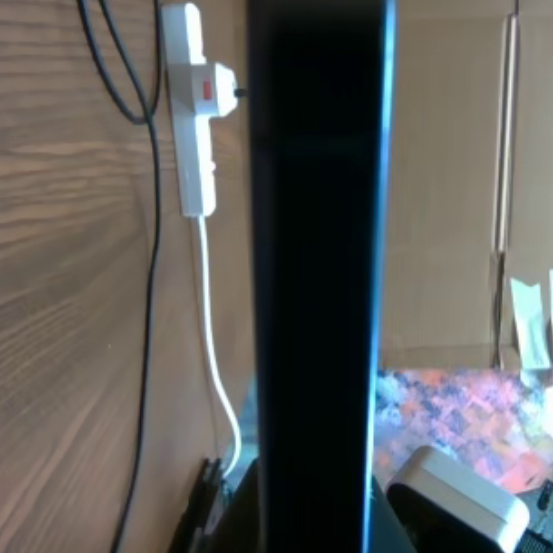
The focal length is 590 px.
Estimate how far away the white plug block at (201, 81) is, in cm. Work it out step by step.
Actual size ≈ 20.2 cm
Endpoints: (194, 6), (214, 208)
Size in the image = √((214 - 194)² + (208 - 6)²) = 203 px
Distance from the camera = focal length · actual size / size in the image = 590 · 20.2 / 203 = 58.7 cm
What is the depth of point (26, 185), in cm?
30.6
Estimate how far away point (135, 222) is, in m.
0.47
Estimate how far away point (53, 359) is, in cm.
33.2
